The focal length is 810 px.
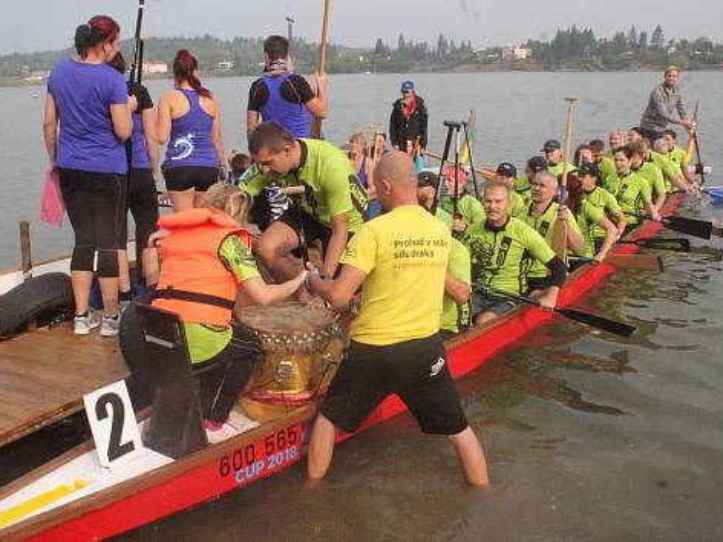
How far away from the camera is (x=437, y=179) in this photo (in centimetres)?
773

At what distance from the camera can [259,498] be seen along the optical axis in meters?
5.36

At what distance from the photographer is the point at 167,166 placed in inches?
291

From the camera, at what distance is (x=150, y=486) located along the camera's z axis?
4.43 metres

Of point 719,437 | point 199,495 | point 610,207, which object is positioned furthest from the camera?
point 610,207

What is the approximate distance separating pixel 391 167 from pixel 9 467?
12.2ft

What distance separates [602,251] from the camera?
31.7ft

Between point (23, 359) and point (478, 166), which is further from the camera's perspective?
point (478, 166)

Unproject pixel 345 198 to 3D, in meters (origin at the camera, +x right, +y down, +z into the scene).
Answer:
(-0.12, -0.55, 6.14)

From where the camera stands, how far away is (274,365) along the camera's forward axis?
5.53 meters

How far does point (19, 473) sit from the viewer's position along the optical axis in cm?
584

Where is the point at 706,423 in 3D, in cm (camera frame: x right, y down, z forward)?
(290, 128, 698)

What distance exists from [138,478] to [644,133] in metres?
14.5

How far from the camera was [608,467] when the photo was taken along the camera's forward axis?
619 centimetres

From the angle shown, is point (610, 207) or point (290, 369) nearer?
point (290, 369)

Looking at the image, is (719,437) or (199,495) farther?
(719,437)

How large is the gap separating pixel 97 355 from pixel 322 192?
7.14 ft

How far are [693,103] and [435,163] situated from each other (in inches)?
1435

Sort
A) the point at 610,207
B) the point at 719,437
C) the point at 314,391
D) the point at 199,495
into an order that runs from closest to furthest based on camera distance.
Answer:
the point at 199,495 < the point at 314,391 < the point at 719,437 < the point at 610,207

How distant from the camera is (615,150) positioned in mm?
12889

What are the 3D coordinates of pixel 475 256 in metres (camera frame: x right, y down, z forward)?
(1.11, -0.14, 7.98)

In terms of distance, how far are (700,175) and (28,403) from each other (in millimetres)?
17357

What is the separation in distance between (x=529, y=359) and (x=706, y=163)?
68.2ft
